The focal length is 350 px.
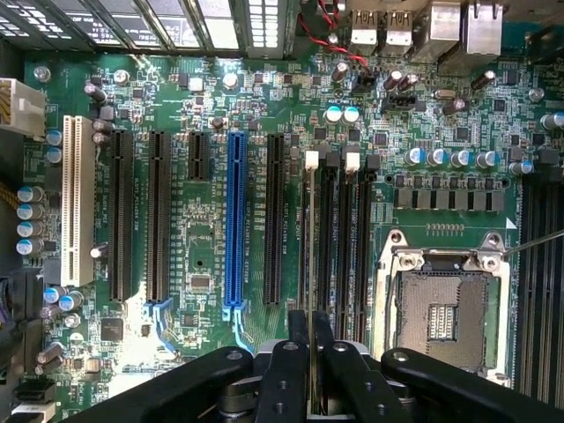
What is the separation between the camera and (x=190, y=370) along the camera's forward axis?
0.299 feet

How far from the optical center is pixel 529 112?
0.632 ft

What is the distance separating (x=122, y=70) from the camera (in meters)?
0.185

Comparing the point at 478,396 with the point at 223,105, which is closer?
the point at 478,396

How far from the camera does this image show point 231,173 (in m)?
0.182

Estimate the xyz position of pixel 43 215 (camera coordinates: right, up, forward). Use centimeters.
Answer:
(-12.8, 0.0, 18.5)

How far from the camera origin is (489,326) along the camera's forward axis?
0.638ft

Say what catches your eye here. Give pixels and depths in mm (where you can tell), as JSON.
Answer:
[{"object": "empty CPU socket", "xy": [441, 314], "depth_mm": 192}, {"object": "ram", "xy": [310, 349]}, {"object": "motherboard", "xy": [203, 256], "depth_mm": 189}]

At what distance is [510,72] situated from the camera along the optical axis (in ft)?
0.627

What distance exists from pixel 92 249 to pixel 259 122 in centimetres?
11.2

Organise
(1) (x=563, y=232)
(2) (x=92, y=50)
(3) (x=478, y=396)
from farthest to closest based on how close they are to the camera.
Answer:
(2) (x=92, y=50) → (1) (x=563, y=232) → (3) (x=478, y=396)

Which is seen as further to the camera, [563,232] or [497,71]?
[497,71]

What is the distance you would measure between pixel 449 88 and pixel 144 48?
0.167 m

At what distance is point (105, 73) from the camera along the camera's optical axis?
18.5cm

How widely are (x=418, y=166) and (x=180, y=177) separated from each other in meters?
0.131

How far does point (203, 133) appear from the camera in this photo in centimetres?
18.1

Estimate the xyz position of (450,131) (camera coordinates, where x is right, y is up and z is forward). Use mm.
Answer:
(94, 47, 191)

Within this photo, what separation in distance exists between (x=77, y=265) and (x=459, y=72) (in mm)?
224
